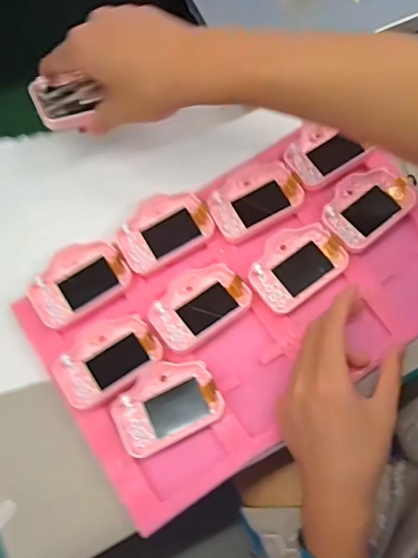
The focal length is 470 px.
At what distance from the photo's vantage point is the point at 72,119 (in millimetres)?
434

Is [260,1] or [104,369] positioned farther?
[260,1]

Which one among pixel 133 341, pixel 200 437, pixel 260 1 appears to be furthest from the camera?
pixel 260 1

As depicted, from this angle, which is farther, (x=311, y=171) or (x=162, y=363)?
(x=311, y=171)

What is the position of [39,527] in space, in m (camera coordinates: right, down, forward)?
(-0.135, 0.201, 0.376)

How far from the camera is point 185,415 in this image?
1.251 feet

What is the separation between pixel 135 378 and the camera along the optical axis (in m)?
0.39

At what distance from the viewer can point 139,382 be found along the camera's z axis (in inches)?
15.31

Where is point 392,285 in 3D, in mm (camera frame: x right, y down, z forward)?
(164, 7, 401)

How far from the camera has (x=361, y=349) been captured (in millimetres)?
379

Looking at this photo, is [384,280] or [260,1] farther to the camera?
[260,1]

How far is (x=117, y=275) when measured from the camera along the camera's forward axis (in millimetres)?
427

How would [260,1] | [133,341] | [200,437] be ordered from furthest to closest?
[260,1]
[133,341]
[200,437]

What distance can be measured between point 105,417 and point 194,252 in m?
0.16

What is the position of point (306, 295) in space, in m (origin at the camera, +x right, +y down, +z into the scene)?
(0.086, 0.016, 0.403)

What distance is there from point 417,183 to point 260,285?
18.7 cm

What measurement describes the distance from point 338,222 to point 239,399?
182 mm

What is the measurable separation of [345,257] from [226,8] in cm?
28.2

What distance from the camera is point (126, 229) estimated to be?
1.423ft

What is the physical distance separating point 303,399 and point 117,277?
198 mm

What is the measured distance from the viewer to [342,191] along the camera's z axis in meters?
0.43

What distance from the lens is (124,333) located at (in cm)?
41.6

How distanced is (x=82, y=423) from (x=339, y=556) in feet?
0.73
